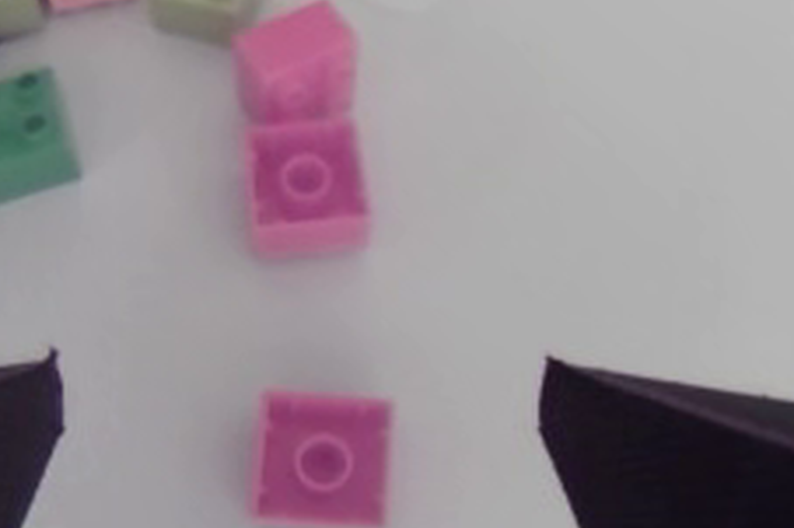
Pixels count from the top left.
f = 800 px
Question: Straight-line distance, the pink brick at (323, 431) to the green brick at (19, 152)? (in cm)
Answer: 11.6 cm

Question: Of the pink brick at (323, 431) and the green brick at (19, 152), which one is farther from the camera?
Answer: the green brick

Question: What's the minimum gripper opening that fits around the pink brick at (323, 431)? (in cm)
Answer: 2.9 cm

